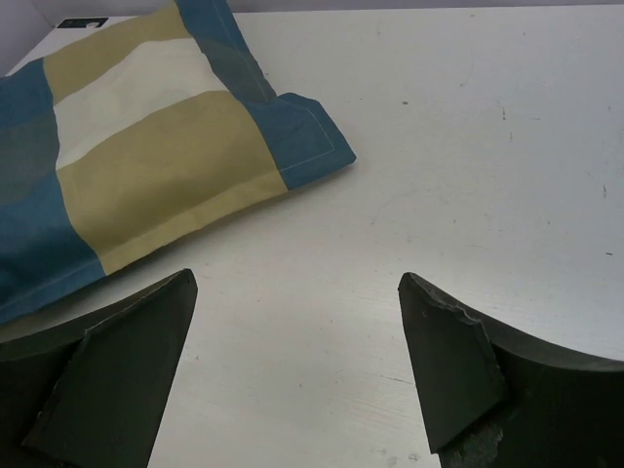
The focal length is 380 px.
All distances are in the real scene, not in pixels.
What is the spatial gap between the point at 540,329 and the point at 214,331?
271mm

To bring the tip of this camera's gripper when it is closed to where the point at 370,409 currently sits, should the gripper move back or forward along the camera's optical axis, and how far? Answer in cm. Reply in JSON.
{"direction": "forward", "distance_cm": 13.6}

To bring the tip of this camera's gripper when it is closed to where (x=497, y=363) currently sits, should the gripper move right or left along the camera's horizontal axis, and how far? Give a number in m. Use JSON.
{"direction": "right", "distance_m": 0.043}

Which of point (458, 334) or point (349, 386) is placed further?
point (349, 386)

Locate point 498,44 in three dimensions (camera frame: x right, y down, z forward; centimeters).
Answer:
(24.2, -25.4, 49.1)

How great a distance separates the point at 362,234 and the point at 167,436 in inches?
9.43

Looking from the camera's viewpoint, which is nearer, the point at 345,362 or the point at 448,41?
the point at 345,362

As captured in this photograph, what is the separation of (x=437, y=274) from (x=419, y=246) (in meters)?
0.032

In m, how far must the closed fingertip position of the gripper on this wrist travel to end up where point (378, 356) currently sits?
0.183

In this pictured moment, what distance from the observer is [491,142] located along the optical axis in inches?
15.88

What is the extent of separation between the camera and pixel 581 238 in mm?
329

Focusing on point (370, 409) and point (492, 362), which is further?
point (370, 409)

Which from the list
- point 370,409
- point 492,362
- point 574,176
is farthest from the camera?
point 574,176

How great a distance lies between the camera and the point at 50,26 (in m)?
0.779

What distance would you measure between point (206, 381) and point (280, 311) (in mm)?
85

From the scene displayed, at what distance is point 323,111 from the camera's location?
403 mm

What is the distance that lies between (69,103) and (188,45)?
6.19 inches

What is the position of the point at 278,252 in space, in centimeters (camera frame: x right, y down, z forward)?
(-3.3, 1.2, 37.6)

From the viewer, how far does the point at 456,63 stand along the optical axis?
484 millimetres

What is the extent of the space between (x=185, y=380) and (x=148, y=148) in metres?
0.218

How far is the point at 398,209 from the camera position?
379mm

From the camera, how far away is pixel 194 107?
37.8cm

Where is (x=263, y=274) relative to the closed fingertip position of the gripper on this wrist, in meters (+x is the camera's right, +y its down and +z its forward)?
(-0.040, 0.016, 0.216)

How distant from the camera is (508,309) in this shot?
1.006ft

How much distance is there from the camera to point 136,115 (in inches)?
15.25

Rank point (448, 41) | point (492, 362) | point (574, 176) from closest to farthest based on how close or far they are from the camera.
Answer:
1. point (492, 362)
2. point (574, 176)
3. point (448, 41)

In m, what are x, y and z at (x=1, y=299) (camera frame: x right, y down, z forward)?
(-0.291, 0.056, 0.354)
